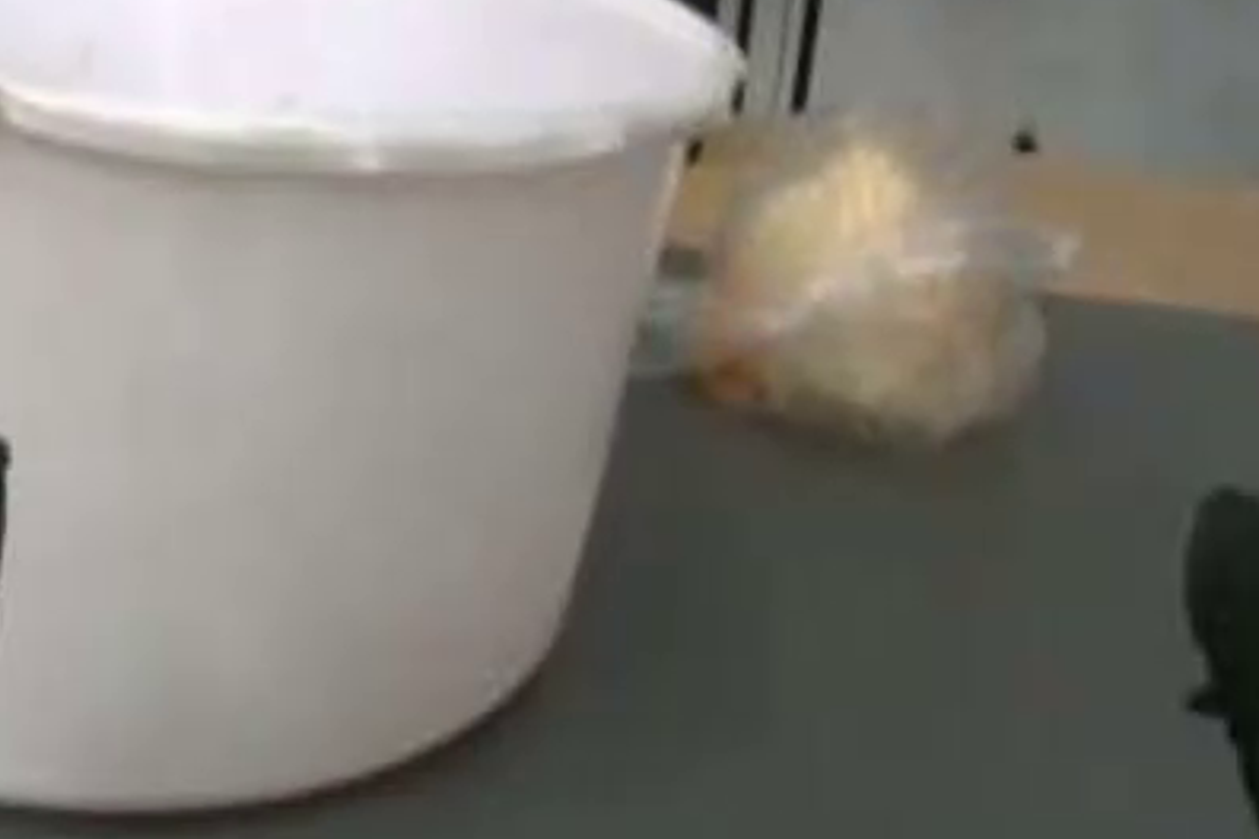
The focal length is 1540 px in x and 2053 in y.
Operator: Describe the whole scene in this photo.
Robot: A big tub with a rounded rim fills the left side, standing on a flat, dark surface. Behind it to the right is a blurry see-through bag with something pale yellow inside. Dark shapes, probably parts of the gripper, show at the left and right edges.
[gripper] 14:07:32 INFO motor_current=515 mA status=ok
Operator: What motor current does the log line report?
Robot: 515 mA
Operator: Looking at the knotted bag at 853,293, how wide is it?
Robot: around 3.7 inches
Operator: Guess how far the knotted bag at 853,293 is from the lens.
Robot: around 16.1 inches
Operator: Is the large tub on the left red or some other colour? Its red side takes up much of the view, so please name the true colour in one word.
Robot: White
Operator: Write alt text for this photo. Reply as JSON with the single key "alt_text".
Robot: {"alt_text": "A large container beside a blurry clear plastic bag on a flat surface"}
